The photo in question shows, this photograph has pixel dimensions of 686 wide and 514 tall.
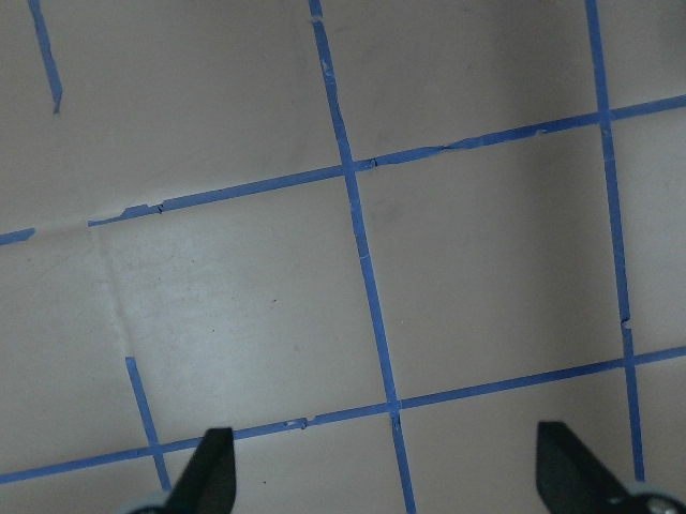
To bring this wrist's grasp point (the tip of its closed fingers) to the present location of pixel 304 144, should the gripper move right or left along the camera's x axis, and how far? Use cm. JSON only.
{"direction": "left", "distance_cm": 4.9}

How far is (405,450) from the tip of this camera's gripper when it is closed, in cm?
38.2

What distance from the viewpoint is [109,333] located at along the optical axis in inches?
19.26

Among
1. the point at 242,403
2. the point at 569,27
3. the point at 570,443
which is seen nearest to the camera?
the point at 570,443

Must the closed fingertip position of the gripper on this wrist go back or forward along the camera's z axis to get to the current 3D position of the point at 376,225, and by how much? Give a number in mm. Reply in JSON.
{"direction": "forward", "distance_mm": 311}

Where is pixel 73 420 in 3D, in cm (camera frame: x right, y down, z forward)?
(-27.6, 16.6, 50.4)

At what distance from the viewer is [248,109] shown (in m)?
0.453

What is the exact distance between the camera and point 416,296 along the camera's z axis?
0.483 metres

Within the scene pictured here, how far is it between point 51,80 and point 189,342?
271mm

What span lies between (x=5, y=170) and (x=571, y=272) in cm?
54.3

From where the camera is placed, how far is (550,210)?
1.537ft

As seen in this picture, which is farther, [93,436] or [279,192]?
[93,436]

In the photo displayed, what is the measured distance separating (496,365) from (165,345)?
1.076 ft

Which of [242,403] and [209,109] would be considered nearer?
[209,109]

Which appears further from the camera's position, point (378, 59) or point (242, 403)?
point (242, 403)

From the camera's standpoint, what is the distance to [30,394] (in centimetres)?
50.0

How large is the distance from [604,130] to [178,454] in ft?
1.710

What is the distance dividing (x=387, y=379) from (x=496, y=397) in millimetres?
112

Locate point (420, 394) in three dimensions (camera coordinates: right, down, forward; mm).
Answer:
(76, 138, 501)

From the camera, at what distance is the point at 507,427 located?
1.663 feet

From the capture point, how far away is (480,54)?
1.460 feet

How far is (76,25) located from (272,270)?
0.280 m

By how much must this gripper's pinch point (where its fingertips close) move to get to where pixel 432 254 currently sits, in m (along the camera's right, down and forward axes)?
(0.072, -0.060, 0.316)

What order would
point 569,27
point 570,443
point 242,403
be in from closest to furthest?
point 570,443
point 569,27
point 242,403

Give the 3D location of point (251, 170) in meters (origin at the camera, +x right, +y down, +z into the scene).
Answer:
(-0.087, -0.080, 0.463)

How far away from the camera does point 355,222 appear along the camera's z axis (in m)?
0.471

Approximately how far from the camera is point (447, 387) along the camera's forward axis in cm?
49.9
